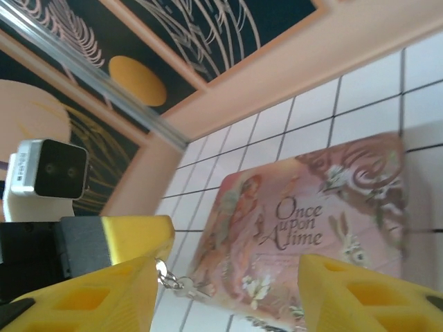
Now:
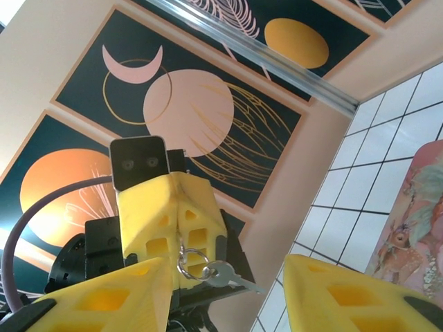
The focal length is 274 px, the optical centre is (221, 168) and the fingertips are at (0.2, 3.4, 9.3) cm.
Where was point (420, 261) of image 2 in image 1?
[221, 257]
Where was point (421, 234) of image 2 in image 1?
[222, 238]
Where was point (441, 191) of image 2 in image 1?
[234, 207]
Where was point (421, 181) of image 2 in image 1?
[224, 201]
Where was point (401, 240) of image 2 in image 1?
[210, 245]
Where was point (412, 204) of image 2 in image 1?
[218, 218]
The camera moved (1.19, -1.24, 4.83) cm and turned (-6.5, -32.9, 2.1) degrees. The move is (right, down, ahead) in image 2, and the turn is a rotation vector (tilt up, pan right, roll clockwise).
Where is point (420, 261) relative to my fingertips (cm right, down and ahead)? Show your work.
Match in image 1: (221, 257)
Lens distortion: small
Without the rotation = (221, 257) rotated by (6.5, 32.9, -2.1) degrees = (399, 233)
Disparity in y = 233 - 261 = -28 px
Pixels from centre = 233 - 168 = 65 px
Depth = (focal length * move down - pixels from centre * move ahead) / disparity = (274 * (-1.24) - 65 * 4.83) / (-28) = (-339.76 - 313.95) / (-28) = -653.71 / (-28) = 23.3 cm
Right of the camera: about 17.1 cm
Down from the camera: about 8.0 cm
Offset = (right, down, depth) - fingertips = (17.1, 8.0, 23.3) - (0.2, 3.4, 9.3) = (16.9, 4.6, 14.0) cm
Between the fingers? no
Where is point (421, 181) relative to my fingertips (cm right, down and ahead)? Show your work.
Match in image 1: (224, 201)
Lens distortion: small, but the shift is too small to rely on once the turn is undone
Estimated depth: about 26.9 cm
Right of the camera: about 19.9 cm
Down from the camera: about 1.3 cm
Offset = (right, down, depth) - fingertips = (19.9, 1.3, 26.9) - (0.2, 3.4, 9.3) = (19.7, -2.1, 17.6) cm
Between the fingers? no
